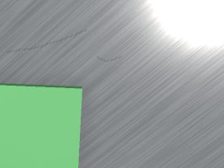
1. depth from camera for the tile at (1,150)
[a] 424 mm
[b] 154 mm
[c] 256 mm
[b] 154 mm
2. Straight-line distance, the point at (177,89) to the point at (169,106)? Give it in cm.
0.9 cm.
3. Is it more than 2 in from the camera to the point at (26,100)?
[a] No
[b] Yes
[b] Yes
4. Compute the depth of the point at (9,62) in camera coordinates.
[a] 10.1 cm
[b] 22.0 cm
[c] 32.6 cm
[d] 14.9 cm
[d] 14.9 cm
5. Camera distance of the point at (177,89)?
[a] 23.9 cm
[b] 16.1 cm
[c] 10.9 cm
[b] 16.1 cm
